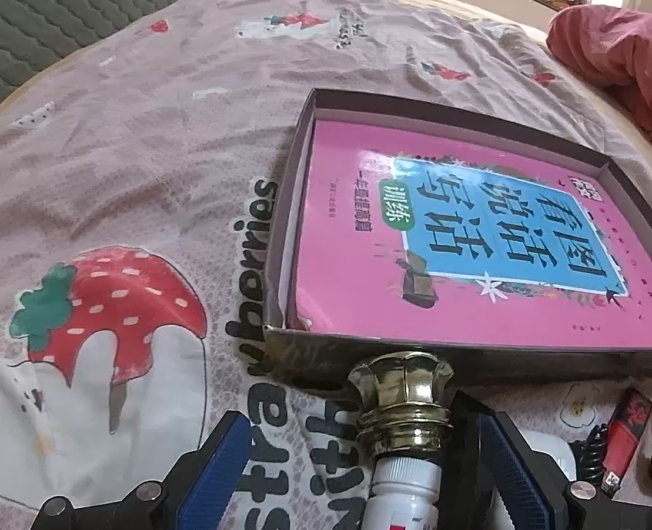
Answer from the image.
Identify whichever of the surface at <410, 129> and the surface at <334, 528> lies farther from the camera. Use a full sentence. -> Between the surface at <334, 528> and the surface at <410, 129>, the one that lies farther from the camera is the surface at <410, 129>.
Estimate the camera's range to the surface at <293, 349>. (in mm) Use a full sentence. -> Judging by eye, the surface at <293, 349> is 131 mm from the camera.
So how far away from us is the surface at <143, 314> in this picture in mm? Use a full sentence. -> From the viewpoint of this photo, the surface at <143, 314> is 151 mm away.
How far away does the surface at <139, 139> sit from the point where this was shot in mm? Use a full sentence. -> The range from the camera to the surface at <139, 139> is 247 mm.
